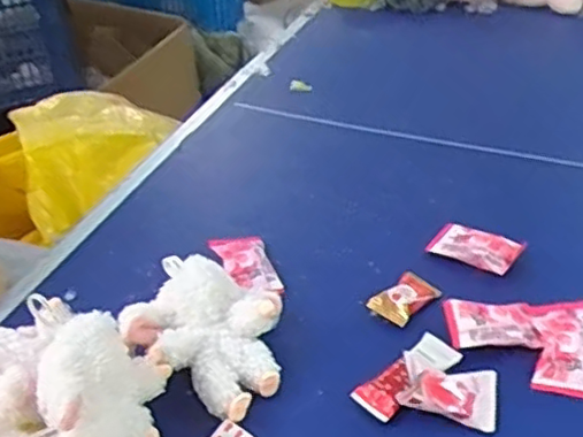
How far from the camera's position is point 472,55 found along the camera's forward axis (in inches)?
44.87

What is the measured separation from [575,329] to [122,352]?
0.35 metres

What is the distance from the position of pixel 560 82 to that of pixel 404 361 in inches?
28.17

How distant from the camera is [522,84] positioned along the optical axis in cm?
113.1

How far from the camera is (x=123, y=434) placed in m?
0.51

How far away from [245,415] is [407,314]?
169mm

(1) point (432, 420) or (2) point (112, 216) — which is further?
(2) point (112, 216)

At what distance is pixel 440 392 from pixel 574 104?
716 millimetres

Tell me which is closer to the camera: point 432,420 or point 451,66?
point 432,420

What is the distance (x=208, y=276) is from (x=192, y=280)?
1.5cm

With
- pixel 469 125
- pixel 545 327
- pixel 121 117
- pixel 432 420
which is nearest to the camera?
pixel 432 420

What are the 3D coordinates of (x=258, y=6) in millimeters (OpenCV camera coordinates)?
(-109, -691, 2398)

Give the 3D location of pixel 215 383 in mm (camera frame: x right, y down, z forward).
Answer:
(-57, 124, 552)

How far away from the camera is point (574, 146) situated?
3.607ft

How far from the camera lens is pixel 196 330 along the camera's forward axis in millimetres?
572

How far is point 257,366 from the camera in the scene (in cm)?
56.2

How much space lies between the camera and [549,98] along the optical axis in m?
1.13

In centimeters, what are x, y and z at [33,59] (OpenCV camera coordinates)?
(-49.4, -30.5, 141.4)

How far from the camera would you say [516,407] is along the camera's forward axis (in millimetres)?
547

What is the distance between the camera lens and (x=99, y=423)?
483 mm

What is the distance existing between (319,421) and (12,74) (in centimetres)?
115.1

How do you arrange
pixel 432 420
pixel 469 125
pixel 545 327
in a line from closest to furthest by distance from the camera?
1. pixel 432 420
2. pixel 545 327
3. pixel 469 125
